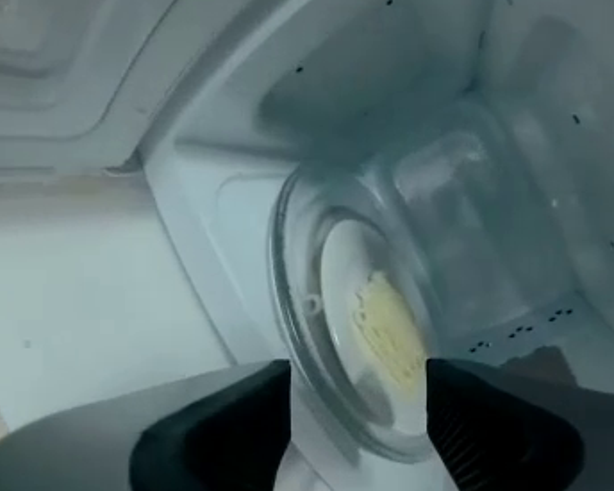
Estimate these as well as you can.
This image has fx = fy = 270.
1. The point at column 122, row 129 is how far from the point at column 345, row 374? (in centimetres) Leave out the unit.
16
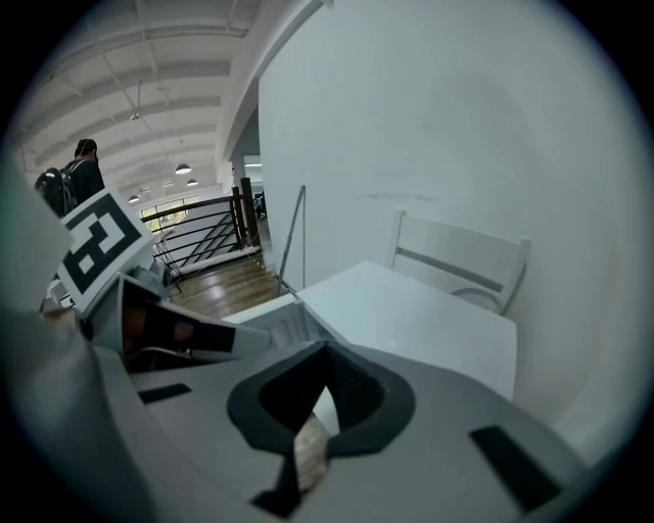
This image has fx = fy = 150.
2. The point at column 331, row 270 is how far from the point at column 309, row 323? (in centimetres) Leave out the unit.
44
